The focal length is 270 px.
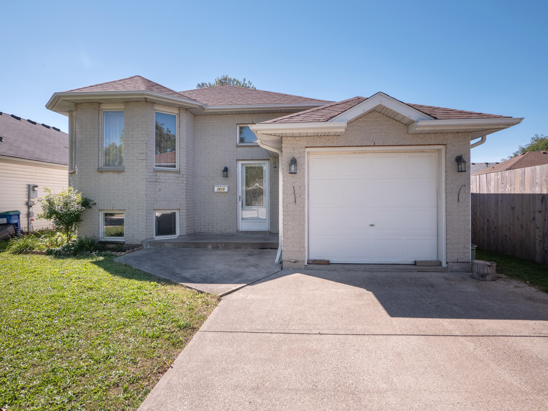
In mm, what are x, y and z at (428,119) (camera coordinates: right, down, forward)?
(2960, -1656, 5172)

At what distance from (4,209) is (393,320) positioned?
14.4 meters

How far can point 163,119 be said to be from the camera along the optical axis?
27.8ft

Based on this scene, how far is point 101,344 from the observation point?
283 cm

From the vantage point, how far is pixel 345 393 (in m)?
2.19

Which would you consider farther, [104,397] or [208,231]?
[208,231]

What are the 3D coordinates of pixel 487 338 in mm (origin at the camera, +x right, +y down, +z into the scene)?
(2383, 1484, 3016)

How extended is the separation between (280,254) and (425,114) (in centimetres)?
415

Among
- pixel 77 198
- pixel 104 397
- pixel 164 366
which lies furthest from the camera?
pixel 77 198

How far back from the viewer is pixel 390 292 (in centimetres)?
441

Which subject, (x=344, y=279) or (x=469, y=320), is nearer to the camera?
(x=469, y=320)

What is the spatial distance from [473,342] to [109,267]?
646 centimetres

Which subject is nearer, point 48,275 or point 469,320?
point 469,320

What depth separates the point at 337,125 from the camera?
5230 millimetres

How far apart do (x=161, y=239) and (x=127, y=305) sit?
15.3ft

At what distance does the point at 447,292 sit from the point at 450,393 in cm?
267

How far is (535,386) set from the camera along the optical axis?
2.26m

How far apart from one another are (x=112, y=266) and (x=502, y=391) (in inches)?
261

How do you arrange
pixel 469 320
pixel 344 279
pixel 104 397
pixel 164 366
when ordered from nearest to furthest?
pixel 104 397
pixel 164 366
pixel 469 320
pixel 344 279

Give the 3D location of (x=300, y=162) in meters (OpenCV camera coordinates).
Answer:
(0.57, -0.91, 5.72)

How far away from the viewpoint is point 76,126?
8211 mm

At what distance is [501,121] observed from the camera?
5.07 metres

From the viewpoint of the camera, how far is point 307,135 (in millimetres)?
5684
